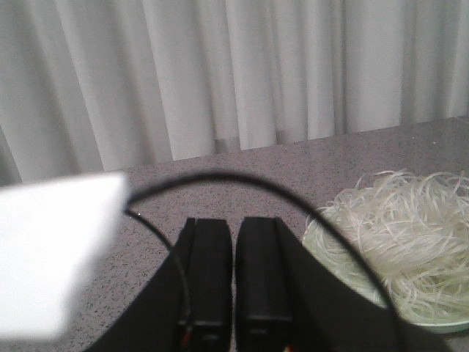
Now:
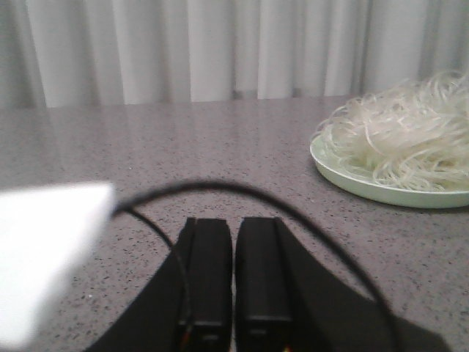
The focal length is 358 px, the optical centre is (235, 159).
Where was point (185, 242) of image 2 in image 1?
on the gripper
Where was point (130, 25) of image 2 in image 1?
[98, 94]
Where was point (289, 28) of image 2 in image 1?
[264, 78]
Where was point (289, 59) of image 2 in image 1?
[268, 107]
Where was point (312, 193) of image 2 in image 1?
hidden
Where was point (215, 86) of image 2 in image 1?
[195, 142]
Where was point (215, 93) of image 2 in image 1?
[197, 148]
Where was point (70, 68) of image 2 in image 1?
[42, 141]
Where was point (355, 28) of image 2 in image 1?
[332, 69]
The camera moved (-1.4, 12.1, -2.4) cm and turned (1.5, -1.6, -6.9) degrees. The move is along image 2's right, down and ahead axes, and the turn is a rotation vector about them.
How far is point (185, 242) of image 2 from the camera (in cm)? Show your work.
In image 1: it moves with the camera, so can't triangulate
Depth by eye ~ 9.8 cm
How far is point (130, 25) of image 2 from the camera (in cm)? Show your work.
In image 1: (98, 94)
Lens distortion: small
With the camera's turn undone = (98, 94) rotated by (-1.5, 1.6, 6.9) degrees = (118, 89)
Shift in y = 89 - 25 = 64 px
Pixels from centre = 89 - 159 = -70 px
Depth = (focal length * move down - pixels from centre * move ahead) / shift = (358 * 12.1 - (-70) * (-2.4)) / 64 = (4331.8 - 168) / 64 = 4163.8 / 64 = 65.1 cm
